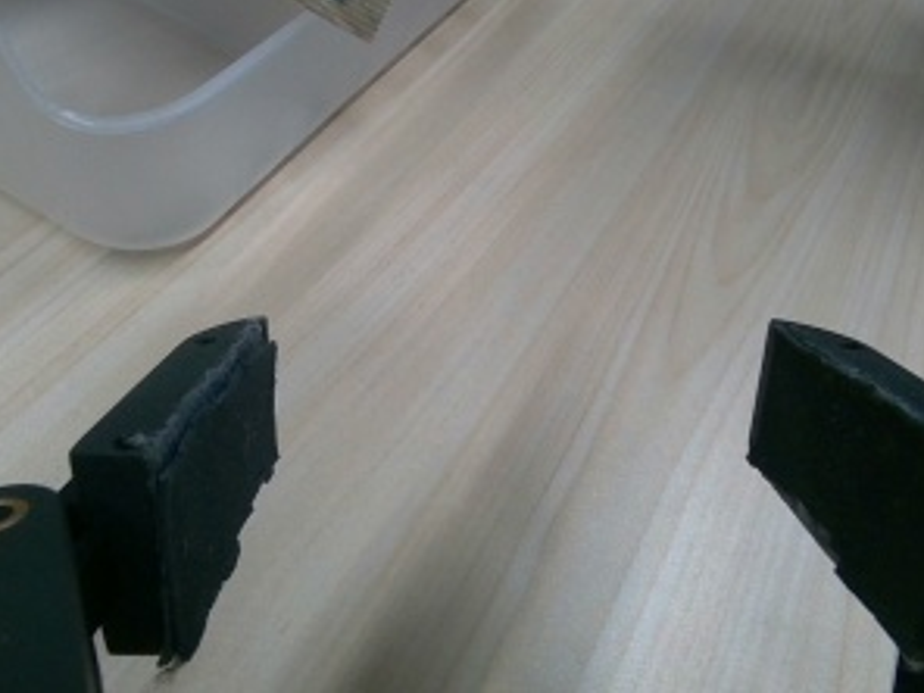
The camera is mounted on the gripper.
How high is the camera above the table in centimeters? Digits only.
14.8
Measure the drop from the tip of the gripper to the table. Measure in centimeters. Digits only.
5.2
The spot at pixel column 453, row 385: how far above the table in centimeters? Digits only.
0.0
